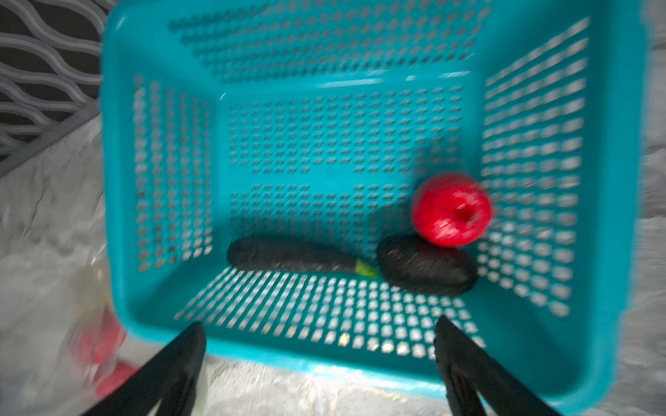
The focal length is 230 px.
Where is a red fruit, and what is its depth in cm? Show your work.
Location: (452, 211)
Edge pixels: (451, 174), (451, 246)
Size in the image = 246 - 174 = 72 px
True size ≈ 5.6 cm
Depth = focal length × true size / size in the image = 230 × 5.6 / 72 = 17.9 cm
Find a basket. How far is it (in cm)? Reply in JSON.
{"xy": [283, 113], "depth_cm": 26.7}
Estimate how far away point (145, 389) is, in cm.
6.4
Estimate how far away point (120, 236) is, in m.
0.20
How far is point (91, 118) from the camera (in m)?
0.34
